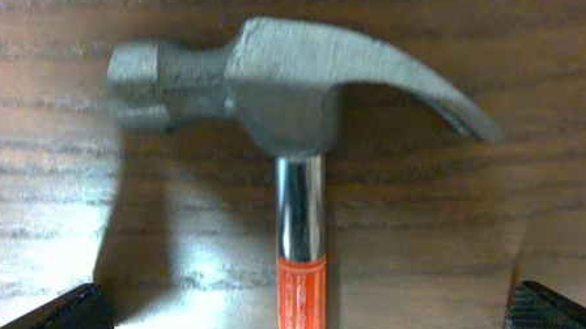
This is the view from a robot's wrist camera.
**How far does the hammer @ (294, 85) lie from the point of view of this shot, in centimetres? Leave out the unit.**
7.1

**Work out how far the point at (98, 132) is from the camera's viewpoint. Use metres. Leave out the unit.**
0.088

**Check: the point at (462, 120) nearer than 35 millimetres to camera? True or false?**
False.

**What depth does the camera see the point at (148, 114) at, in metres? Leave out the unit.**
0.072

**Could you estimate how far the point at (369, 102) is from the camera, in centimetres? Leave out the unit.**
8.5

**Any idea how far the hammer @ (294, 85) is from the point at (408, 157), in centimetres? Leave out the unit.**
3.2

